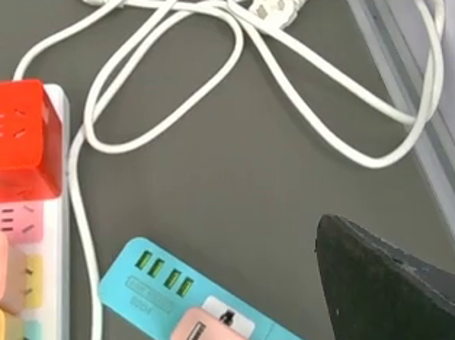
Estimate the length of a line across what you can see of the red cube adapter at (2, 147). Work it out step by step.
Real size ≈ 7.8 cm
Endpoints: (2, 82), (2, 202)
Size in pixels = 202 − 82 = 120 px
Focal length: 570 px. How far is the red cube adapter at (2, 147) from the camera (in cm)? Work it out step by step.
Depth = focal length × real size / size in pixels = 570 × 7.8 / 120 = 37.0 cm
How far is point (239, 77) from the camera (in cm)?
45.1
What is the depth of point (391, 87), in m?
0.450
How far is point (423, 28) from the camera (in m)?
0.455
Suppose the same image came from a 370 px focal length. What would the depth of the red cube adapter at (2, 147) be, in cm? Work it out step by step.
Depth = focal length × real size / size in pixels = 370 × 7.8 / 120 = 24.1 cm
